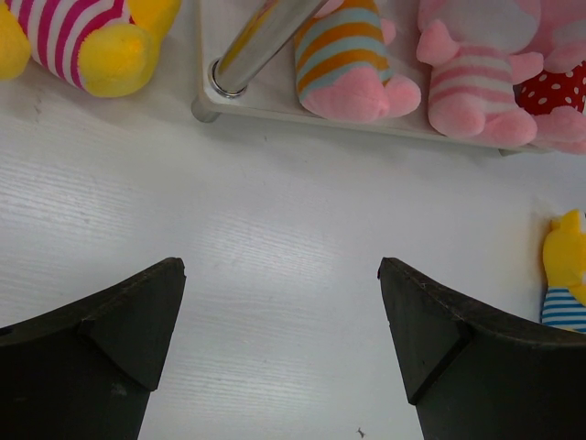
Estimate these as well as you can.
i need the depth for the spot at pixel (207, 267)
Answer: 31.3 cm
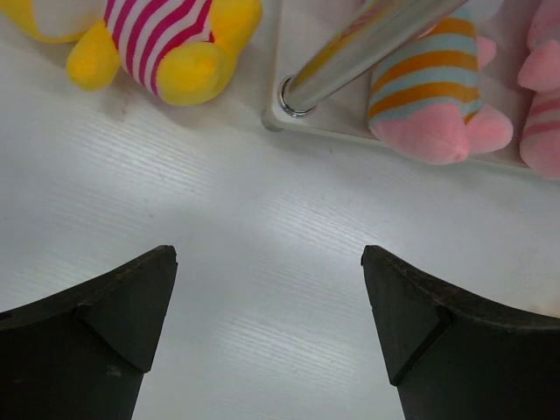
i need the depth for the spot at pixel (68, 208)
Answer: 26.3 cm
